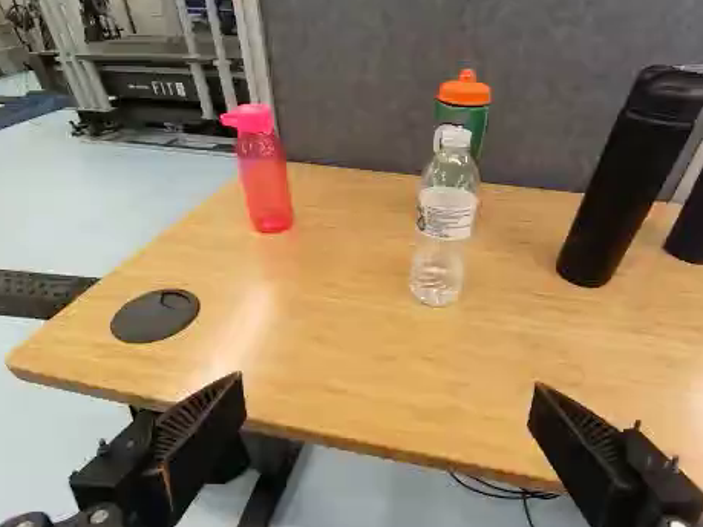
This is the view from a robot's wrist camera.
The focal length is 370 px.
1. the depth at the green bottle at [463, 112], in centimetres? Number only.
49.4
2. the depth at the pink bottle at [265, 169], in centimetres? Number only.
55.2
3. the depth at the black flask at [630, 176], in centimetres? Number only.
39.4
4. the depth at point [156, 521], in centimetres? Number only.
11.3
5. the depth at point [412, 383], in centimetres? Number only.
35.6
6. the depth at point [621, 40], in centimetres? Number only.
60.5
